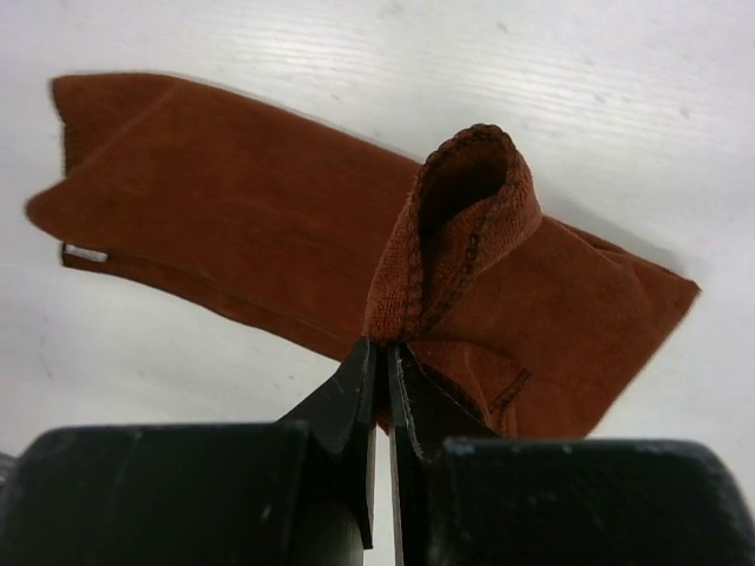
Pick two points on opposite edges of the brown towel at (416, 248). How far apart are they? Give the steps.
Actual span ~ 41.8 cm
Endpoints: (59, 110), (659, 343)
Span in pixels = sqrt((659 - 59)**2 + (343 - 110)**2) = 644 px
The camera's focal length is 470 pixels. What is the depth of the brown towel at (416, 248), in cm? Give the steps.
Distance = focal length * actual span / span in pixels = 470 * 41.8 / 644 = 30.5 cm
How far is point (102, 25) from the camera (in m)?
0.292
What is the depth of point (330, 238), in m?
0.303
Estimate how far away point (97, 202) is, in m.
0.323
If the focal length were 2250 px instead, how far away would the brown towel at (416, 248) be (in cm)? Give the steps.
Distance = focal length * actual span / span in pixels = 2250 * 41.8 / 644 = 146.0 cm
